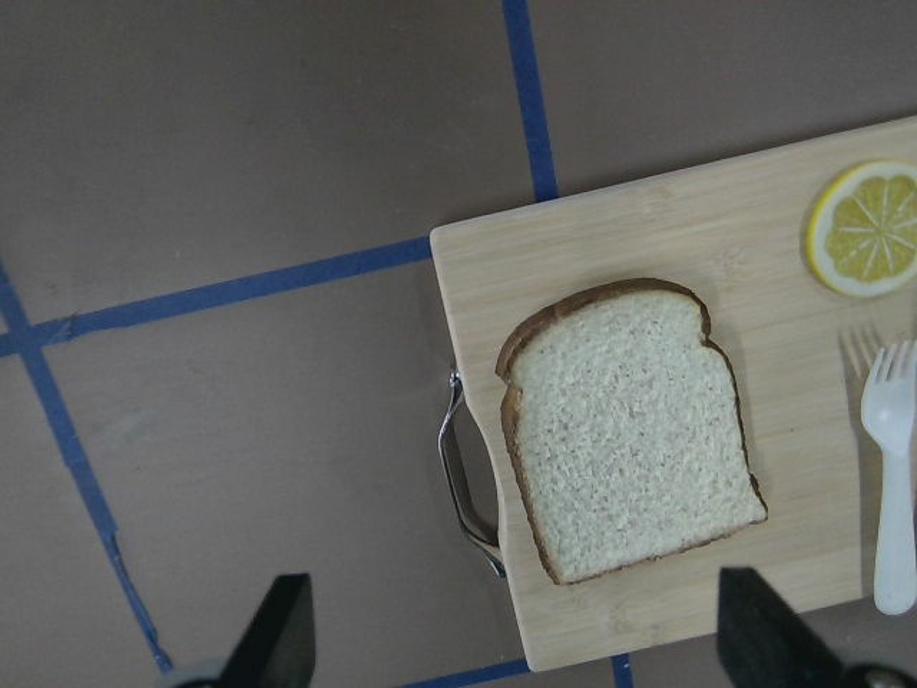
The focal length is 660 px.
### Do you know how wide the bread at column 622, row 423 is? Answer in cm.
About 10.4 cm, judging by the image.

